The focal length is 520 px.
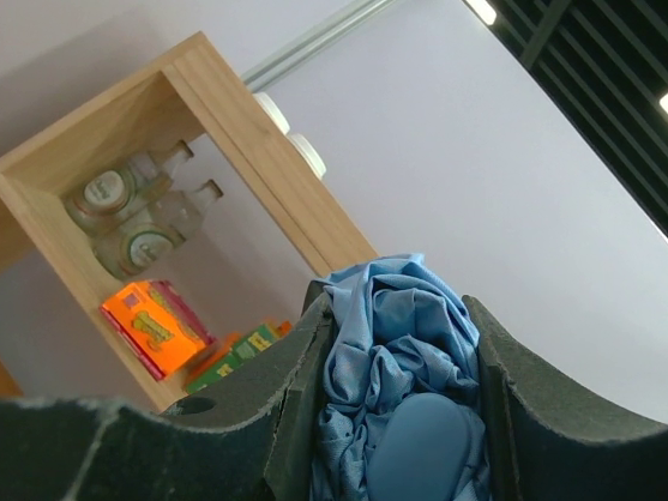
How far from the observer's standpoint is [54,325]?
0.791 m

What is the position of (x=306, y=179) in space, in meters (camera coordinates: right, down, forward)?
(-0.029, -0.080, 0.590)

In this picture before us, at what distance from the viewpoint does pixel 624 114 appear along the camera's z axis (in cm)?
225.6

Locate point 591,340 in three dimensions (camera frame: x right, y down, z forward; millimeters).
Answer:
(421, 149, 800)

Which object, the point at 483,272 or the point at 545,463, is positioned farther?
the point at 483,272

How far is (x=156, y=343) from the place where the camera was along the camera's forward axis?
583mm

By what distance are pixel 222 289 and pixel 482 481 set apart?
2.531 feet

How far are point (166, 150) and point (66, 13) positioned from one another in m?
0.195

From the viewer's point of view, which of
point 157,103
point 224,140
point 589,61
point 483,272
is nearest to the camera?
point 224,140

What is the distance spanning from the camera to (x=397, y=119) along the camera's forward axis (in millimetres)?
862

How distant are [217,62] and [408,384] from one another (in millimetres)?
583

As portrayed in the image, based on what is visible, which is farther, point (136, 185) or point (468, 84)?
point (468, 84)

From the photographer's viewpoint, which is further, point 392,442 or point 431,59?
point 431,59

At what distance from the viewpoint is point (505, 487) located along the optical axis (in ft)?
0.252

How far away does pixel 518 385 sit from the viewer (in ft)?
0.265

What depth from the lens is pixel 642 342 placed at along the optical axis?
79.5 cm

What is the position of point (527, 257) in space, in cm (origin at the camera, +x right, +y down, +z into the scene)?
(31.9, 1.1, 82.2)

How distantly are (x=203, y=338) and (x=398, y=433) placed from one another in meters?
0.599

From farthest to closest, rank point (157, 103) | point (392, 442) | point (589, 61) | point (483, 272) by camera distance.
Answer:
point (589, 61)
point (483, 272)
point (157, 103)
point (392, 442)

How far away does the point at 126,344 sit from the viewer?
576mm

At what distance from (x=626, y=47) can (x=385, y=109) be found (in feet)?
5.802

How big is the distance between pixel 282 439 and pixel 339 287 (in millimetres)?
60

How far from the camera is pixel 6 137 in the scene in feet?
2.222
